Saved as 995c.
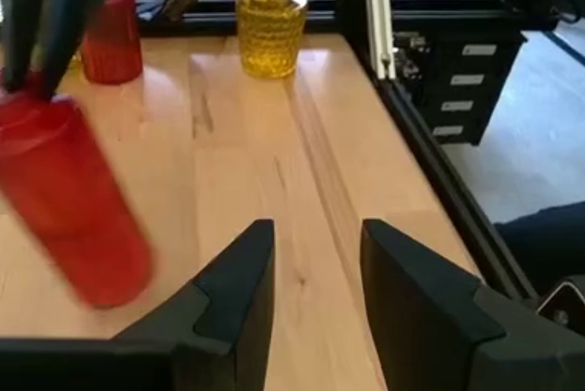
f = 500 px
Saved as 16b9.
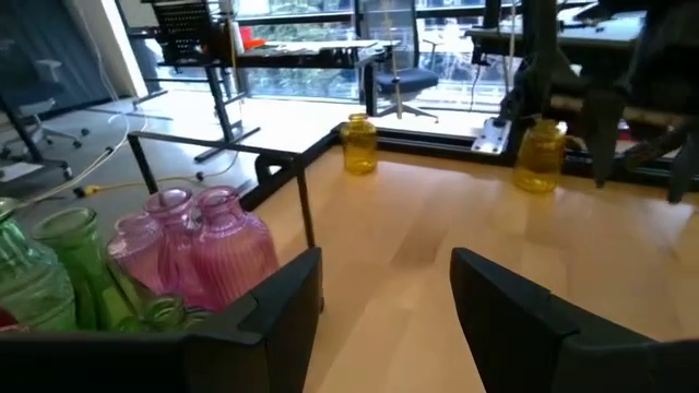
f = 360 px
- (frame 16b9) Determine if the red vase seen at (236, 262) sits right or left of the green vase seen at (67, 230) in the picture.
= right
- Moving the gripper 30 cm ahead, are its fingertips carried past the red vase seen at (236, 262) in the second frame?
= yes
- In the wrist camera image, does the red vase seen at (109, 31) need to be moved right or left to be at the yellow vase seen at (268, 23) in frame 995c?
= right
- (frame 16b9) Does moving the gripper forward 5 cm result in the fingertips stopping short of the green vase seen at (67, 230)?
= yes
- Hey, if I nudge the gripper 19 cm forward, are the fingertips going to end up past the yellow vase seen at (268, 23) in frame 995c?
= no
